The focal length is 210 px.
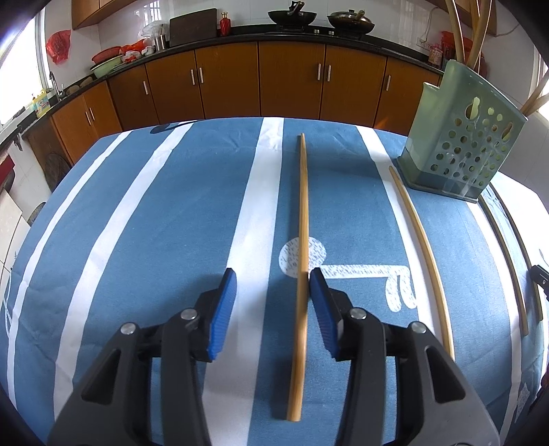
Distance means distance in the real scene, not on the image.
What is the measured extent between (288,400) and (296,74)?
4.340ft

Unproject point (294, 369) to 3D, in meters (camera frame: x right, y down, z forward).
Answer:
(0.011, 0.078, 0.092)

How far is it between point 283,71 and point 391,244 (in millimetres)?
1220

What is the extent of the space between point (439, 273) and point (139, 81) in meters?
1.67

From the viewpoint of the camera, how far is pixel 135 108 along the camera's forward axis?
3.695ft

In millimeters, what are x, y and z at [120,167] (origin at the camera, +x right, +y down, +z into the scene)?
(-195, -71, 210)

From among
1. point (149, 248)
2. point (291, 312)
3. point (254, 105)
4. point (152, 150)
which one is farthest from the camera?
point (254, 105)

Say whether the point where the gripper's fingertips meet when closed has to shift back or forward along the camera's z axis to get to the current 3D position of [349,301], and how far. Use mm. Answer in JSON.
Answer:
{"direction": "back", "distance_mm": 47}

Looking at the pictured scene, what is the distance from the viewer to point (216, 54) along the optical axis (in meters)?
0.89

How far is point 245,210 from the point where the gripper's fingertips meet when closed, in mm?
61

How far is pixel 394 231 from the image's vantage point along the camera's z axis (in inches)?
5.96

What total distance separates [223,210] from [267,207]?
3.6cm

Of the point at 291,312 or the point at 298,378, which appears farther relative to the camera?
the point at 291,312

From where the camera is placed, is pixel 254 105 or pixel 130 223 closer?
pixel 130 223

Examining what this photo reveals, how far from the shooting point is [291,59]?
0.92 metres

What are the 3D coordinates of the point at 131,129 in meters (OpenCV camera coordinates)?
(-1.125, -0.747, 1.267)

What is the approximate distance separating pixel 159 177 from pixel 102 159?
15.4cm

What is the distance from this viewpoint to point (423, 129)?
0.15m

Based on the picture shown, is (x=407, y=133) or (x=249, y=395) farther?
(x=407, y=133)

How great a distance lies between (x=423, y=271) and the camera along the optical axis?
0.13 m

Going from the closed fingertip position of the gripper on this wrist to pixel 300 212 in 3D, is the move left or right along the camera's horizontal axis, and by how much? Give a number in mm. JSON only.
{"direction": "right", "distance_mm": 20}

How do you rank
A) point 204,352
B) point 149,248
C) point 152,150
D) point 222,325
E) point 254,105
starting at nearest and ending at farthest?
point 204,352, point 222,325, point 149,248, point 152,150, point 254,105

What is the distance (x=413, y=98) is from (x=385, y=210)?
1391 mm

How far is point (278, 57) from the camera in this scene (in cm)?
91.0

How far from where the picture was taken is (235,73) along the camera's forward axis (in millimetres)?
994

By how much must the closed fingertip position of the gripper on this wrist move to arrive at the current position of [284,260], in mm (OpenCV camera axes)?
(7, -11, 6)

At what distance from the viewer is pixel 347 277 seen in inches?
5.04
